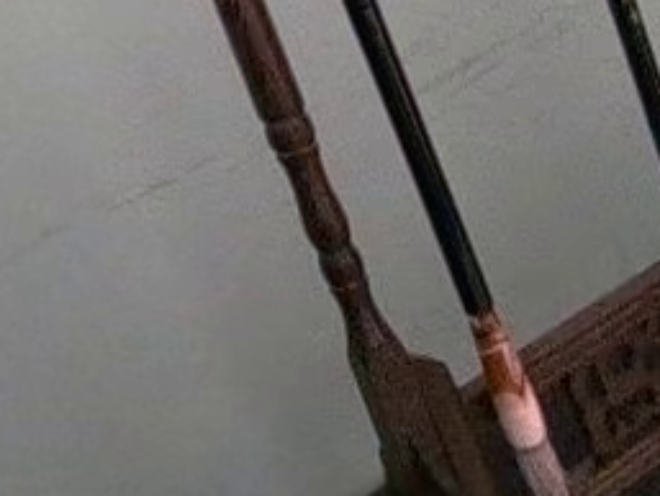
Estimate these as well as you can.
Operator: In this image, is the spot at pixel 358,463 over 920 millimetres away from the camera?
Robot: No
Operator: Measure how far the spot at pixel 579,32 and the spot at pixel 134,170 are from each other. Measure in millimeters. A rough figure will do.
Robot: 217
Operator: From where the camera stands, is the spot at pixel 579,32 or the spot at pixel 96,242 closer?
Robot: spot at pixel 96,242
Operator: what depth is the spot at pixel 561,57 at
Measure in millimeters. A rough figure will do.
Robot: 470
